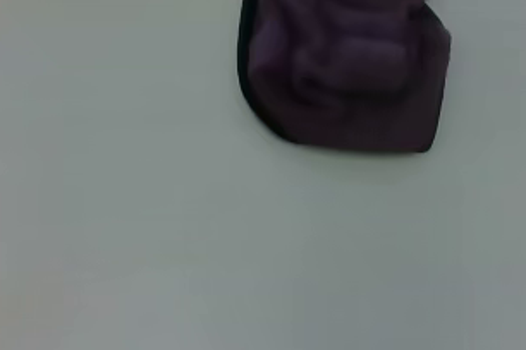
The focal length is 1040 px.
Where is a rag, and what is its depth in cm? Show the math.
Location: (344, 64)
Edges: (243, 6), (449, 33)
Span in pixels = sqrt((449 - 243)**2 + (33 - 6)**2) = 208 px
Real span ~ 11.7 cm
Depth = focal length * real span / span in pixels = 1040 * 11.7 / 208 = 58.5 cm
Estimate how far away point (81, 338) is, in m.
0.499
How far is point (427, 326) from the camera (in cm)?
50.7
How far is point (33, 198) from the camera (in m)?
0.538
